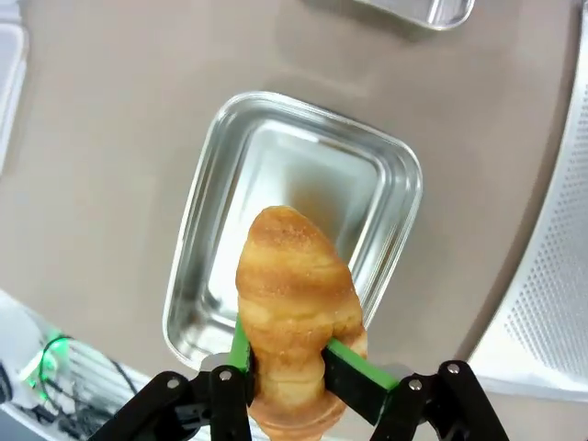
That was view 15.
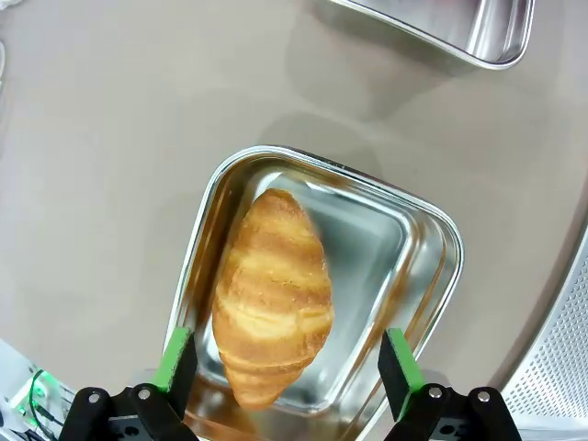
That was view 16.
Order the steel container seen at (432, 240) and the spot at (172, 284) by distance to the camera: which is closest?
The steel container seen at (432, 240)
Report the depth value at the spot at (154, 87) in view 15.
~225 millimetres
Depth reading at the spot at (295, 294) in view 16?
~170 millimetres
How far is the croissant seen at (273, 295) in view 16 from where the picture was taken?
~167 millimetres
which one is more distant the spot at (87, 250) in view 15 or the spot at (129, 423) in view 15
The spot at (87, 250) in view 15
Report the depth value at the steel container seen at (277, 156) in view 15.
~230 millimetres
